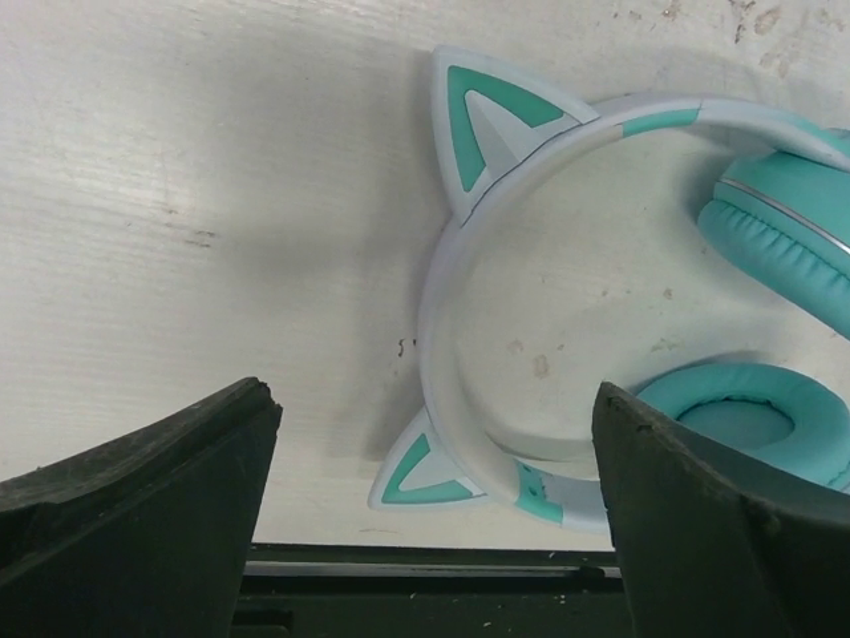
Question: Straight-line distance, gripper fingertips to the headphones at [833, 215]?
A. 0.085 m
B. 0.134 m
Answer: B.

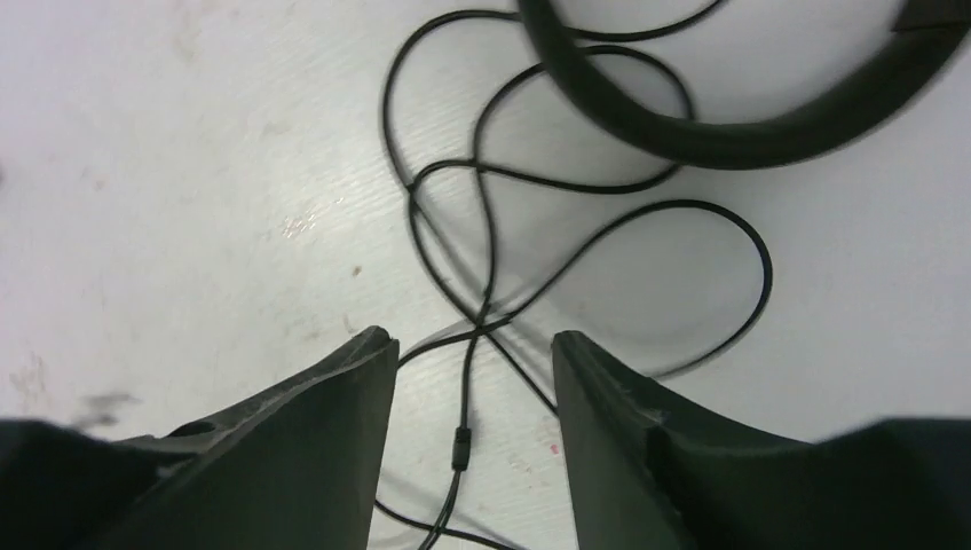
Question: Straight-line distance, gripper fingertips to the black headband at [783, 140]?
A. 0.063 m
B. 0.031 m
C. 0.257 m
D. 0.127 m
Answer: D.

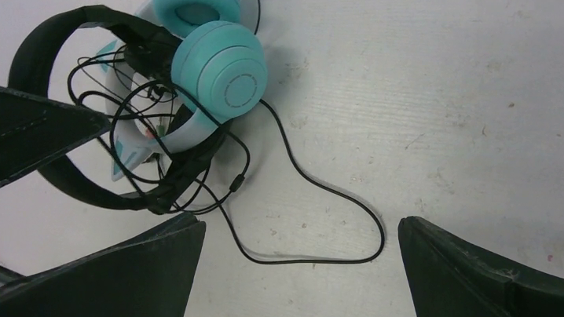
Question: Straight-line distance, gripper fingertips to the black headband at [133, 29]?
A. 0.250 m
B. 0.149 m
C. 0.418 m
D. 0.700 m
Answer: A.

